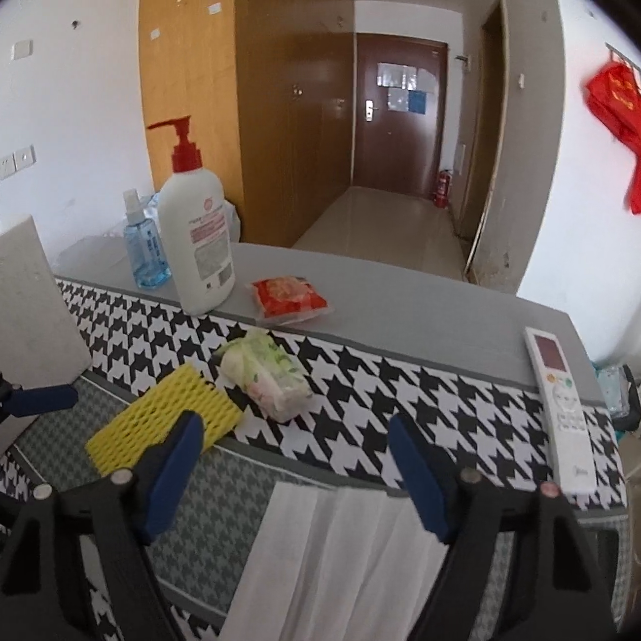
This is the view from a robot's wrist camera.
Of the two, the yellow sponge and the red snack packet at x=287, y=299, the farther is the red snack packet.
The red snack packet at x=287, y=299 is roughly 0.057 meters across.
